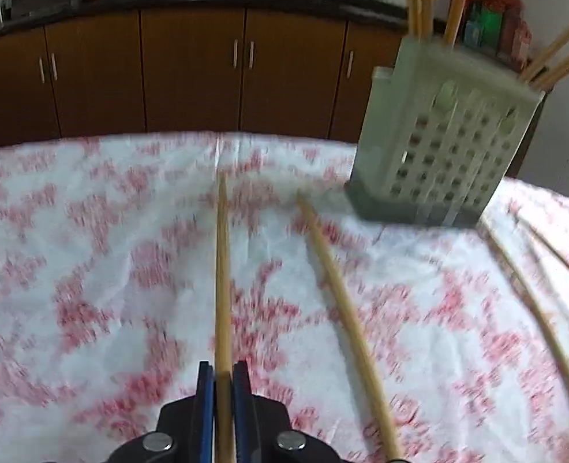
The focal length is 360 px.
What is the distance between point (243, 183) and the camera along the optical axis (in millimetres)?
285

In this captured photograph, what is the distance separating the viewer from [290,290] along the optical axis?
203 mm

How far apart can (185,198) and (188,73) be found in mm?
1156

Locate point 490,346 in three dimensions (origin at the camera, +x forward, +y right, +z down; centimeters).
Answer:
(19.4, 13.7, 6.6)

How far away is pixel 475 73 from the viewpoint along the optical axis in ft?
0.640

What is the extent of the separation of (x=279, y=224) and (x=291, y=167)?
8.8cm

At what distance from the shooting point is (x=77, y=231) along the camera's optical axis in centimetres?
21.3

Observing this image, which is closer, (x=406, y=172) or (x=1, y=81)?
(x=406, y=172)

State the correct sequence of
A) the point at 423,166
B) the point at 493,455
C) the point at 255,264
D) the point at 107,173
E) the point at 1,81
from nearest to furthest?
the point at 493,455 → the point at 255,264 → the point at 423,166 → the point at 107,173 → the point at 1,81

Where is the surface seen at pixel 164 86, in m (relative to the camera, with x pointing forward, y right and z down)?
(1.233, -0.431, -0.572)

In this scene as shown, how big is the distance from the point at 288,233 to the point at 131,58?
48.78 inches

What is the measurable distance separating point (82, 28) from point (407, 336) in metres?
1.404

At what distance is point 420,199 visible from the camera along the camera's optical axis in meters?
0.267

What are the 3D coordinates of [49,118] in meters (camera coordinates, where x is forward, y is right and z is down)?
(1.191, -0.939, -0.514)

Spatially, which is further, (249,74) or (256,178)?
(249,74)

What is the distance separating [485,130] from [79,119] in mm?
1450

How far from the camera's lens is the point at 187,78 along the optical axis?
123.4 centimetres

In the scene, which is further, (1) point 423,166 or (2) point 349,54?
(2) point 349,54

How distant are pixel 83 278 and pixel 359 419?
0.170 m

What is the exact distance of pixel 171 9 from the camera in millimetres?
1052

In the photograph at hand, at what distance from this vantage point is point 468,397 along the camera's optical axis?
0.163m

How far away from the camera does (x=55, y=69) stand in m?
1.071

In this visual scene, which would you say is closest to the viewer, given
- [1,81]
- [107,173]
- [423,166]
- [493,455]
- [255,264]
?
[493,455]
